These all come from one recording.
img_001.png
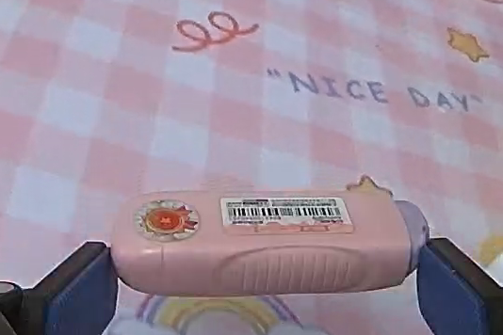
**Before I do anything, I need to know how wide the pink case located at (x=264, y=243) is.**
2.3 cm

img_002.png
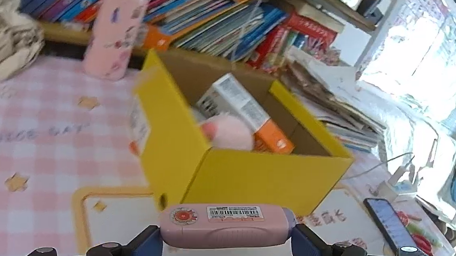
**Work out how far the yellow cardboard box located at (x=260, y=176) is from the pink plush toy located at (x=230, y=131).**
6.0 cm

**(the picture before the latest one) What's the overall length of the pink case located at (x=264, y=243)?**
6.7 cm

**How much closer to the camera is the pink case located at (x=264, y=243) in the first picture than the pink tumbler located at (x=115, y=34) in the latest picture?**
30.8 cm

